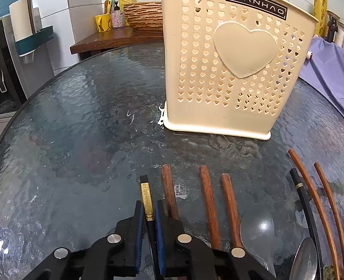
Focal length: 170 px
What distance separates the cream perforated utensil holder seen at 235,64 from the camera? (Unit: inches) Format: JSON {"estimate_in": 5.2}
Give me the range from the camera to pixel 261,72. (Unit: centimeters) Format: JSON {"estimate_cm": 13.4}
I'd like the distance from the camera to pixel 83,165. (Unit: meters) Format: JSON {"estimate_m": 0.150}
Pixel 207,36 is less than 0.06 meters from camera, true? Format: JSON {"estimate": false}
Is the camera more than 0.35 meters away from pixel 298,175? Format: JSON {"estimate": false}
